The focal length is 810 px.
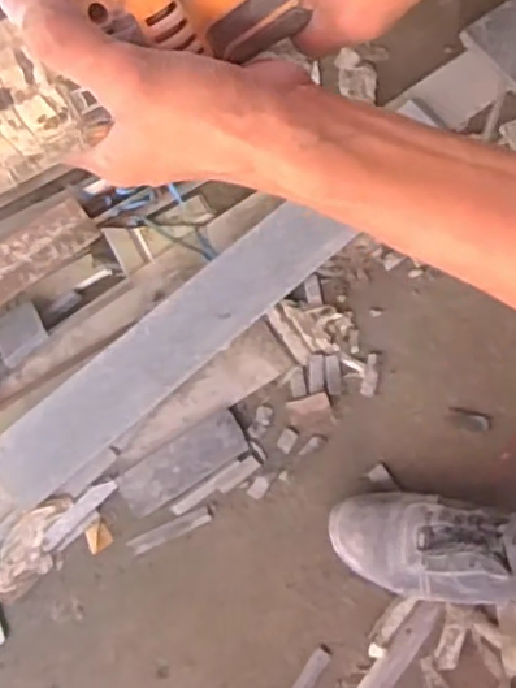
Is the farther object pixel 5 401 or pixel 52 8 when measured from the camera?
pixel 5 401

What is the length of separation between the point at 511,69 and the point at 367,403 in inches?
22.49

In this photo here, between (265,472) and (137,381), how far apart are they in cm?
21.2

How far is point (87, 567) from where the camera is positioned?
109.0cm

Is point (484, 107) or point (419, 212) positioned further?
point (484, 107)

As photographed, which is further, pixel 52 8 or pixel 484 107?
pixel 484 107

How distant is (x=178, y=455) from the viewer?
1.10 m

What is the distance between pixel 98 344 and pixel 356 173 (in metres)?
0.86

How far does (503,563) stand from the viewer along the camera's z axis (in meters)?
0.93

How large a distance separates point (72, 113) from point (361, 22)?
13.2 centimetres

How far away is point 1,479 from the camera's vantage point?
1.08m

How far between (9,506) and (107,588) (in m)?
0.17

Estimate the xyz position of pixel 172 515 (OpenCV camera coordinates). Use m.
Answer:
(-0.113, 0.225, 1.105)

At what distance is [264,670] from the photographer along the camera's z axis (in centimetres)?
106.5

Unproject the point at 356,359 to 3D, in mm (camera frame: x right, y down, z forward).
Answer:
(139, 19, 1128)

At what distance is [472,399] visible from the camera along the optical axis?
111.4cm

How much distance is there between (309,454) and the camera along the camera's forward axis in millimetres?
1109

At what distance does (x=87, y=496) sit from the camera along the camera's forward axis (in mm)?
1096

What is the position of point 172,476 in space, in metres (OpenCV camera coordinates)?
(-0.112, 0.172, 1.093)

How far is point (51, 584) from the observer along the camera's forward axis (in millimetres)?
1084

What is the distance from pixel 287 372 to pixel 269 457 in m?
0.12
